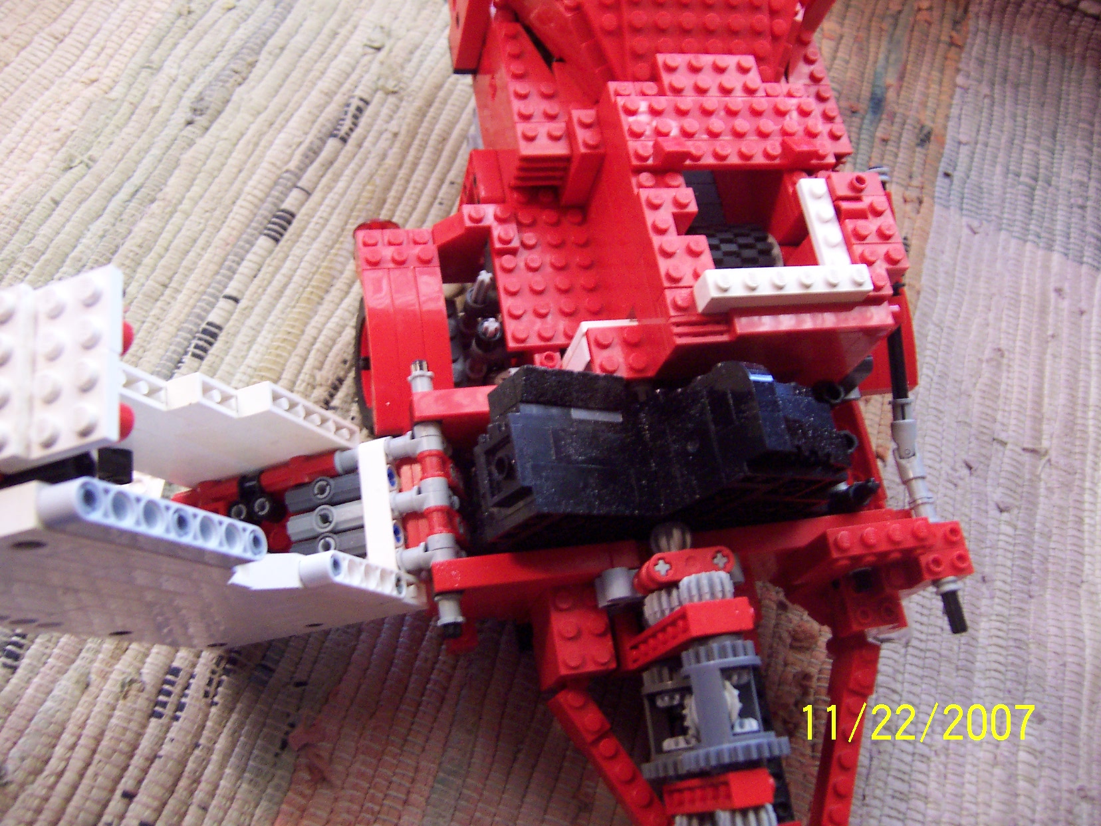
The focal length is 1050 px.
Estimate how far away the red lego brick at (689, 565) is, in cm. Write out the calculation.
Opposite edges: (633, 581), (734, 554)
True size ≈ 2.7 cm
Apparent size = √((734 − 633)² + (581 − 554)²) = 105 px
Depth = focal length × true size ÷ apparent size = 1050 × 2.7 ÷ 105 = 27.0 cm
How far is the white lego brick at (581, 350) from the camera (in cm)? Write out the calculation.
Opposite edges: (563, 369), (620, 319)
True size ≈ 2.3 cm
Apparent size = √((620 − 563)² + (369 − 319)²) = 76 px
Depth = focal length × true size ÷ apparent size = 1050 × 2.3 ÷ 76 = 31.8 cm
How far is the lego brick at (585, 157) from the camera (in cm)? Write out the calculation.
Opposite edges: (588, 108), (580, 205)
True size ≈ 3.0 cm
Apparent size = √((588 − 580)² + (205 − 108)²) = 97 px
Depth = focal length × true size ÷ apparent size = 1050 × 3.0 ÷ 97 = 32.5 cm
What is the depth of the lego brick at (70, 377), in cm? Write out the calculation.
Opposite edges: (80, 274), (75, 454)
True size ≈ 3.1 cm
Apparent size = √((80 − 75)² + (454 − 274)²) = 180 px
Depth = focal length × true size ÷ apparent size = 1050 × 3.1 ÷ 180 = 18.1 cm
